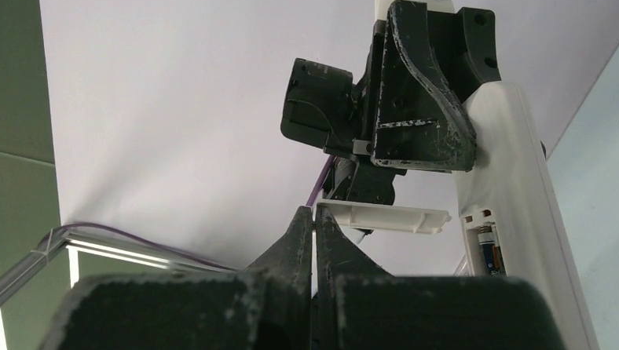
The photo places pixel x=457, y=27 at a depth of 21 centimetres.
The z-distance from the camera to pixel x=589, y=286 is 47 centimetres.
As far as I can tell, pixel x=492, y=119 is 14 centimetres from the camera.
